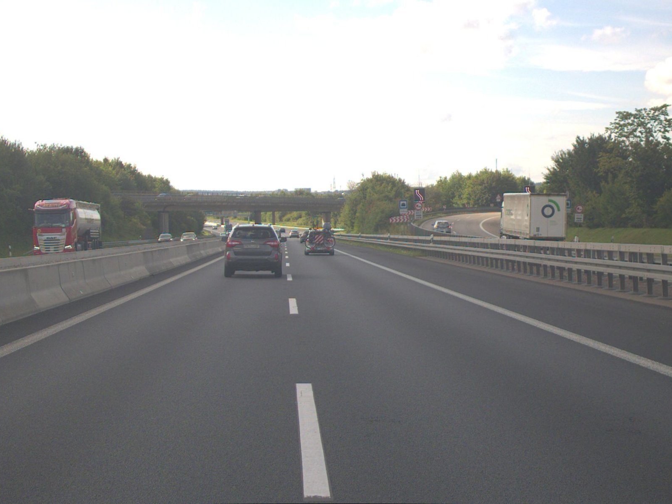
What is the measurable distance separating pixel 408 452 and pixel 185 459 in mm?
1527

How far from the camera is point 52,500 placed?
808cm

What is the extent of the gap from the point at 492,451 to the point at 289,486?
1915mm

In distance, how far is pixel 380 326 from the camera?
2250 centimetres

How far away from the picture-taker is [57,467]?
9173 millimetres

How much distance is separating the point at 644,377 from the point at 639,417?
3.15 metres

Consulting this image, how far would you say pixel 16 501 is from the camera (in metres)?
8.02

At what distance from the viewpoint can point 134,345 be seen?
60.6 feet

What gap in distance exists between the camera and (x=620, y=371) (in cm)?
1546

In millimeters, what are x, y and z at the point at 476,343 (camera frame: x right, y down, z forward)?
(1870, 1207, 19139)

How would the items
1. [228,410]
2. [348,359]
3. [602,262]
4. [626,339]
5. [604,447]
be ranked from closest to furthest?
[604,447] → [228,410] → [348,359] → [626,339] → [602,262]

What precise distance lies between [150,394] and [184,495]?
519 cm

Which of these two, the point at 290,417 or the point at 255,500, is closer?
the point at 255,500

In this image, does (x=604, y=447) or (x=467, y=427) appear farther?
(x=467, y=427)

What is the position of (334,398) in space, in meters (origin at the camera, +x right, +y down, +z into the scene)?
(-0.01, 1.31, 12.93)

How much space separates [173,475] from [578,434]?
349 centimetres

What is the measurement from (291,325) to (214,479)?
13.9 meters

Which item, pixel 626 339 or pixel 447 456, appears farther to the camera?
pixel 626 339

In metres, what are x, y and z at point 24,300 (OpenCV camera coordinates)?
(-5.13, 0.80, 23.62)

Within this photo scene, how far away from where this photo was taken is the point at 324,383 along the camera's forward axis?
14.1m

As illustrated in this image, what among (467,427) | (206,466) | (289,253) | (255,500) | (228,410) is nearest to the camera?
(255,500)

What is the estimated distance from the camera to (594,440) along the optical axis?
10.4 meters

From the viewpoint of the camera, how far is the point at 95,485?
8668mm
